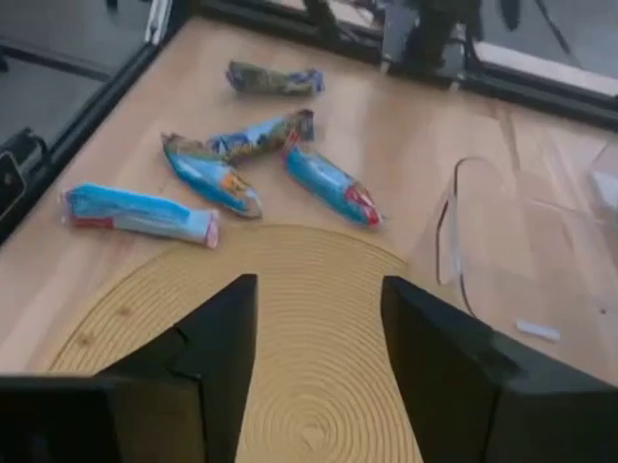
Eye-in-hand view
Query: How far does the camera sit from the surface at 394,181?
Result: 46.8 centimetres
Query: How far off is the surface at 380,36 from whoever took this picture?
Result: 64.2 centimetres
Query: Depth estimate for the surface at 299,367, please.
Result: 30.4 centimetres
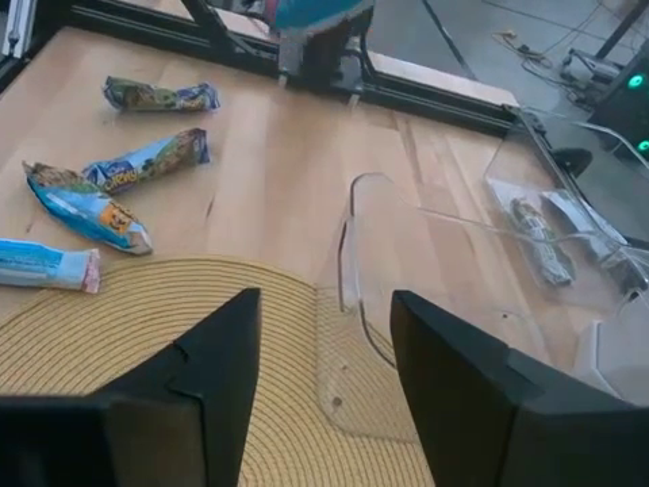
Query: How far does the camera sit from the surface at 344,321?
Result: 37.1 centimetres
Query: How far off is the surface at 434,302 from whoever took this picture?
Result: 42.5 centimetres
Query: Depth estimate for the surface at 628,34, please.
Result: 440.0 centimetres
